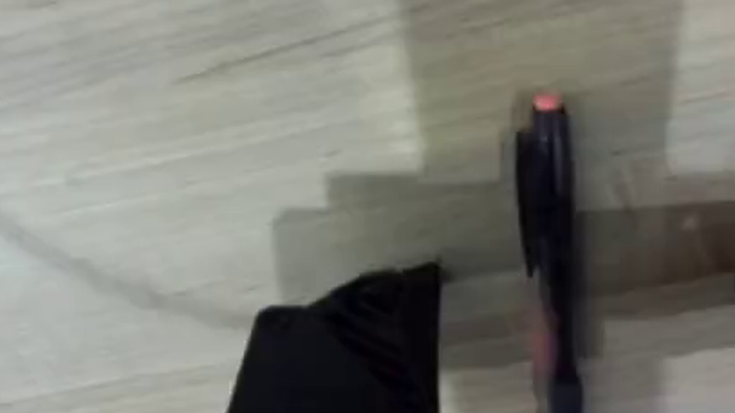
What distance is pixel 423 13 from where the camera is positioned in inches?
6.83

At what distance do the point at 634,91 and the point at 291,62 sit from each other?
3.75 inches

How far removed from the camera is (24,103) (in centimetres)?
18.8

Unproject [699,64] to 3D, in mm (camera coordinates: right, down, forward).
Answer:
(92, -40, 176)

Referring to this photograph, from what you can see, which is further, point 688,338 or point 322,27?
point 688,338

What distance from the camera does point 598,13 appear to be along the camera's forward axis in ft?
0.563

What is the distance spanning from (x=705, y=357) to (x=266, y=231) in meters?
0.155

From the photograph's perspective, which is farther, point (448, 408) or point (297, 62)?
point (448, 408)

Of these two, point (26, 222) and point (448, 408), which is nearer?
point (26, 222)

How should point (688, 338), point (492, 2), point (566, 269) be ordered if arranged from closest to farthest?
point (492, 2) < point (566, 269) < point (688, 338)

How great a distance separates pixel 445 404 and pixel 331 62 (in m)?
0.124

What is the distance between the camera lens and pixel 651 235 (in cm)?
19.8

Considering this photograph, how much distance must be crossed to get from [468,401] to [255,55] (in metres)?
0.135

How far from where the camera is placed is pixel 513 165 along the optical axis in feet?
0.622

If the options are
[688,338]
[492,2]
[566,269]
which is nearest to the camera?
[492,2]

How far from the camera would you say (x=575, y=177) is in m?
0.191

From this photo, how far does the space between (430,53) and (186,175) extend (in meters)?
0.077

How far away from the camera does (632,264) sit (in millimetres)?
203

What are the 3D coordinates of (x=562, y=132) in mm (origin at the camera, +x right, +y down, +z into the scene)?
(53, -20, 175)

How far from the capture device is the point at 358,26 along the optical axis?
0.175 metres

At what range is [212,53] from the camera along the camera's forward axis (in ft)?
0.590

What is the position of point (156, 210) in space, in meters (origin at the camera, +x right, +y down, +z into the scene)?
(-0.061, 0.001, 0.199)

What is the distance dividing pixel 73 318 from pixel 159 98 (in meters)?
0.079
